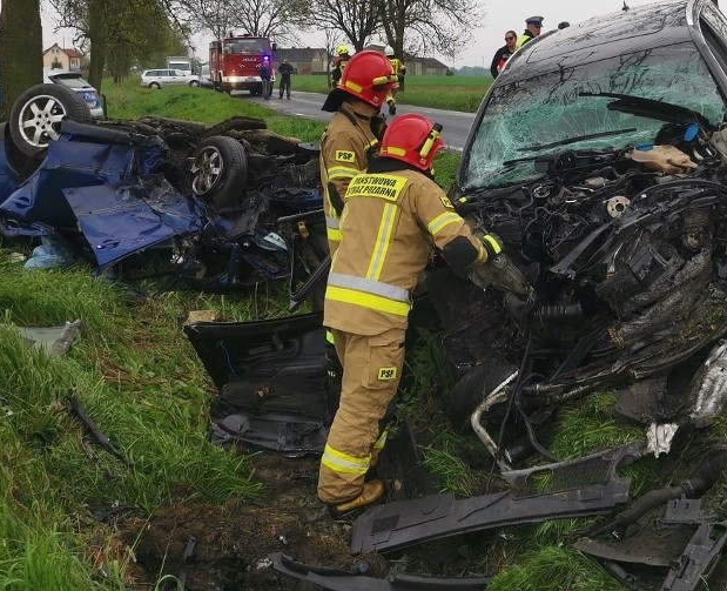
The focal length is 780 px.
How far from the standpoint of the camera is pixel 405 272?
3.35 m

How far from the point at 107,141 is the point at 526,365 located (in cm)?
412

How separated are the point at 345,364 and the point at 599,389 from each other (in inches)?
42.0

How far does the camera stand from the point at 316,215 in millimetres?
5391

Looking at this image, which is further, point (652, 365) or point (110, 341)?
point (110, 341)

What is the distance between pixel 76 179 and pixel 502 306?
379cm

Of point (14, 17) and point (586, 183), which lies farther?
point (14, 17)

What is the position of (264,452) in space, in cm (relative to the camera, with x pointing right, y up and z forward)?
(-49, -78, 392)

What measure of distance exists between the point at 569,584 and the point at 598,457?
1.76 ft

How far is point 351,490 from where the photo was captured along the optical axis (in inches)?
133

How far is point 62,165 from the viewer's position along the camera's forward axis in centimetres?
578

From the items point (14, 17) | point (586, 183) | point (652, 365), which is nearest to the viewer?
point (652, 365)

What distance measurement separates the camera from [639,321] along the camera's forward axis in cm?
295

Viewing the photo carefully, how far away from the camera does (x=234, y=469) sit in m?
3.63

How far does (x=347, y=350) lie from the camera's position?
341cm

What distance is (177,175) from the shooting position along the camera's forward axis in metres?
6.29

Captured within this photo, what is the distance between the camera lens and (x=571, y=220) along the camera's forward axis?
129 inches

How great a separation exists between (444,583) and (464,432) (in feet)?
2.86

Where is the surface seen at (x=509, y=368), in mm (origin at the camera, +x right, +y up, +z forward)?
(601, -299, 3226)

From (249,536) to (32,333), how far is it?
2009mm

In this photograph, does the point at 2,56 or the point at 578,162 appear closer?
the point at 578,162

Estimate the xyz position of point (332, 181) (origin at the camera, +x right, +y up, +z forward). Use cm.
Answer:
(-17, 62, 423)

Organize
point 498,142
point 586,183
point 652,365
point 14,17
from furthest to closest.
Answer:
point 14,17, point 498,142, point 586,183, point 652,365
